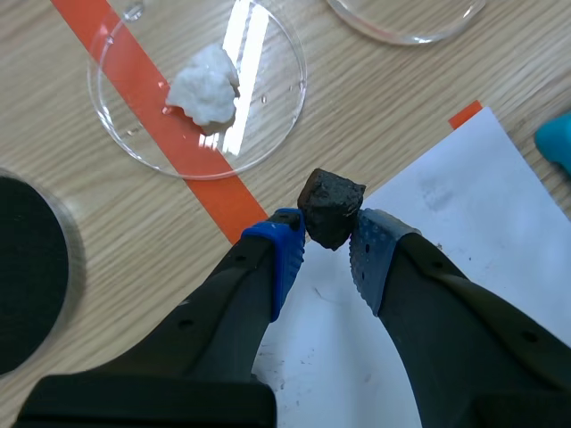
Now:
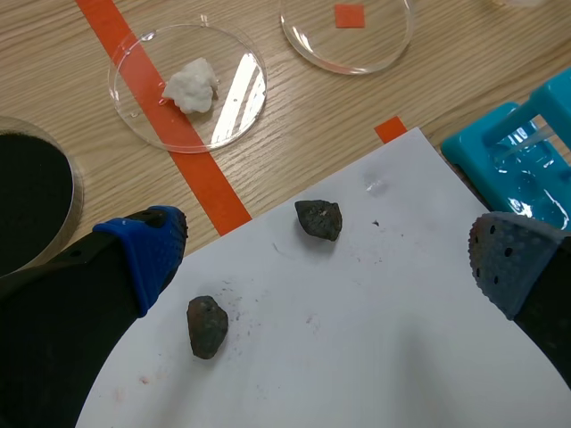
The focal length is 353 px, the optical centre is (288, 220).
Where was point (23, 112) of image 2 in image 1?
out of view
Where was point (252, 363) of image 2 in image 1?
out of view
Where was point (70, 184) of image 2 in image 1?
[61, 238]
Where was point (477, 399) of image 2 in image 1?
out of view
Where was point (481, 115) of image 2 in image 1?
out of view
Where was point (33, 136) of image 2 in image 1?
[4, 177]
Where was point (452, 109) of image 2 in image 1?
[550, 82]
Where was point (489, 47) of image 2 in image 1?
out of view
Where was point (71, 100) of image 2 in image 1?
[45, 118]
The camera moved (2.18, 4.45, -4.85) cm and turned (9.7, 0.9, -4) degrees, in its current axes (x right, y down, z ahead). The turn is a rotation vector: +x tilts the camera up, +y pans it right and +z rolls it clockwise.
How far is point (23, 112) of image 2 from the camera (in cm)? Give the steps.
Match in image 1: out of view, so can't triangulate
Estimated depth ≈ 19.7 cm
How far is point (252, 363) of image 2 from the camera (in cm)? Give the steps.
Match in image 1: out of view, so can't triangulate
Estimated depth ≈ 17.8 cm
